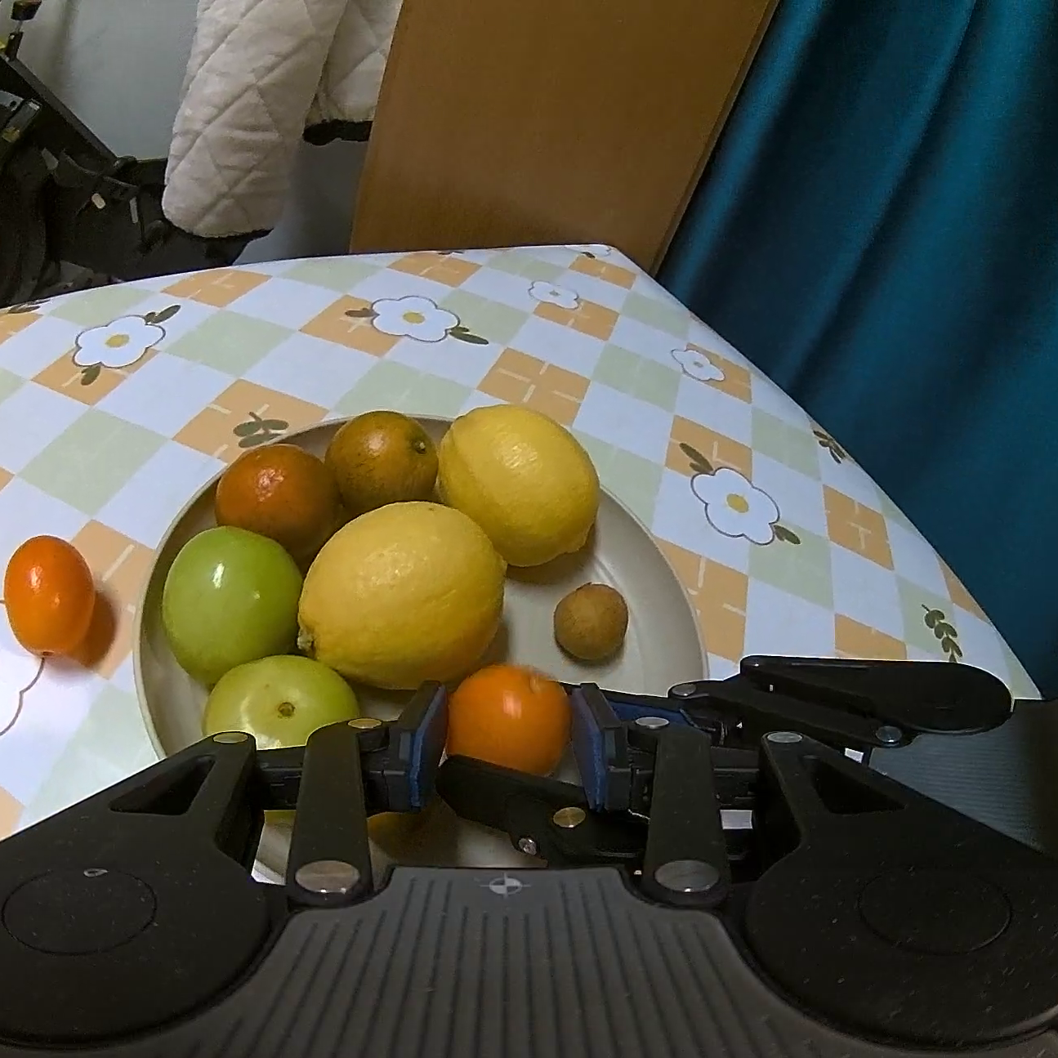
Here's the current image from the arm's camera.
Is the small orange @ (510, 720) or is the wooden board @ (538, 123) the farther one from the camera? wooden board
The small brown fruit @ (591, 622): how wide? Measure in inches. 1.1
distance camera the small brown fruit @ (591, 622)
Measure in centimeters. 21.2
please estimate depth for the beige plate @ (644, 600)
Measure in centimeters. 24.0
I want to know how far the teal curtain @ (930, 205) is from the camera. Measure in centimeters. 35.5
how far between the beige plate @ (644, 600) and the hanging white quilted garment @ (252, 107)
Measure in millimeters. 656
